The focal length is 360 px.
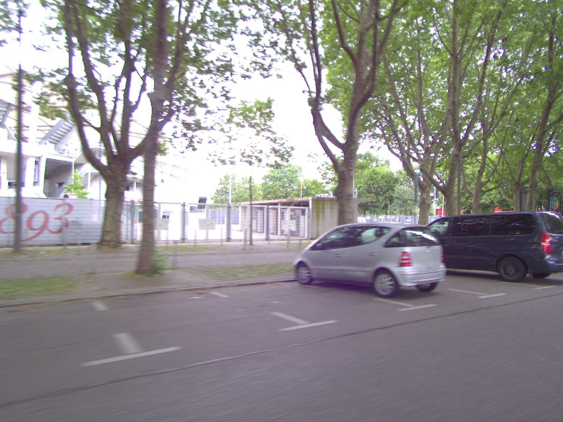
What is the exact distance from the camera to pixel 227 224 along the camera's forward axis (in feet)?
82.7

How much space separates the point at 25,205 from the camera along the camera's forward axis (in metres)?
18.7

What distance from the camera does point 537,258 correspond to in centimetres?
955

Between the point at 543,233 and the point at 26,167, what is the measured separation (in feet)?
238

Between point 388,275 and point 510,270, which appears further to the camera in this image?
point 510,270

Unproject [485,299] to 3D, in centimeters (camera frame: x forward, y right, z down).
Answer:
(732, 399, 167)

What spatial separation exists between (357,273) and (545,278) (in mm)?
5974

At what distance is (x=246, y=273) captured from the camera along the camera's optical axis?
423 inches

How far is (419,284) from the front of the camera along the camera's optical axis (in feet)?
28.6

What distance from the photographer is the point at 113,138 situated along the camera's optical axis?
15.5m

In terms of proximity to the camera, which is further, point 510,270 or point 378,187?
point 378,187

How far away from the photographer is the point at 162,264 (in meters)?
9.97

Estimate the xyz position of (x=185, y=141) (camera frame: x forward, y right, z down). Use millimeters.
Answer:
(17435, -4675, -3236)

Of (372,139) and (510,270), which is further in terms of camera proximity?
(372,139)

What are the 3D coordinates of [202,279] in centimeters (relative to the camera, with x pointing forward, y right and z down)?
(961, -212, 176)

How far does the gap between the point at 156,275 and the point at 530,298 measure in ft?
28.2

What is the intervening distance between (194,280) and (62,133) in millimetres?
80918

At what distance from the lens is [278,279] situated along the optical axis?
1032cm

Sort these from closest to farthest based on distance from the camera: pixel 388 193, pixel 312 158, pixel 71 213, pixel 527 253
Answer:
pixel 527 253 → pixel 71 213 → pixel 312 158 → pixel 388 193

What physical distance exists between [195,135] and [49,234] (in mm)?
9814

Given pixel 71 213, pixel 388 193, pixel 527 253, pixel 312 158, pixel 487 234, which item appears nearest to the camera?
pixel 527 253

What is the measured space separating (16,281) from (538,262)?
13323 mm

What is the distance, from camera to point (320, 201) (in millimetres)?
29823
